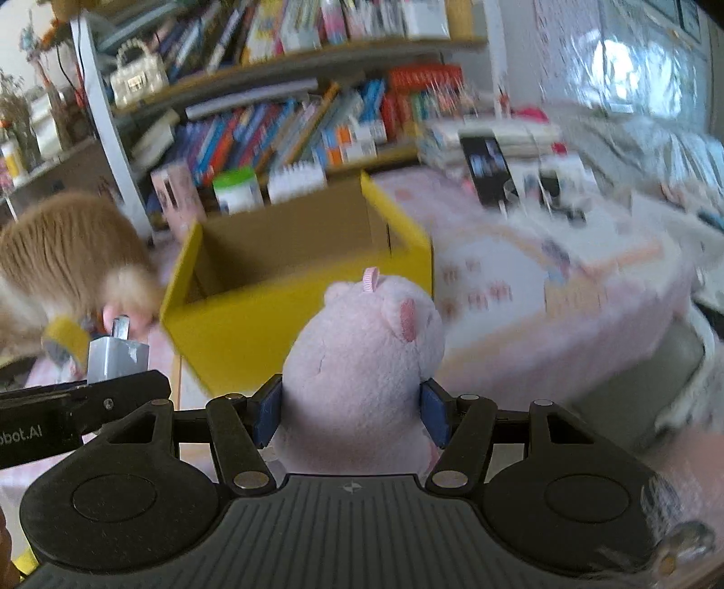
The actual distance between the brown plush toy located at (68, 254) and the yellow tape roll located at (68, 342) is close to 16.6 centimetres.
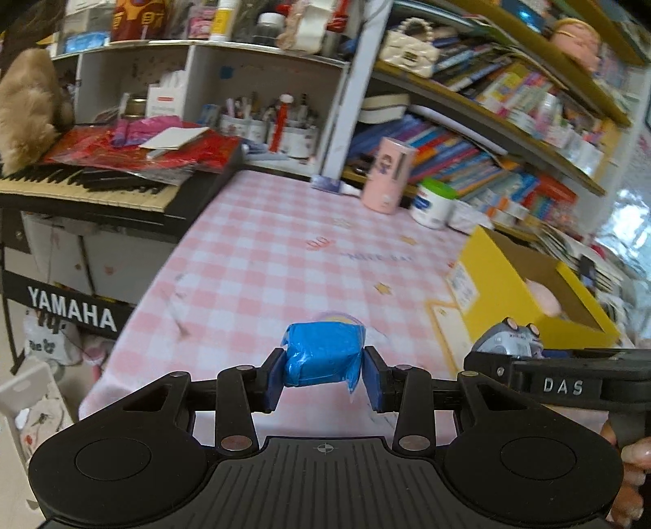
The actual distance between the point at (338, 145) and the pink checked tablecloth located at (265, 244) is close to 35.7 centimetres.
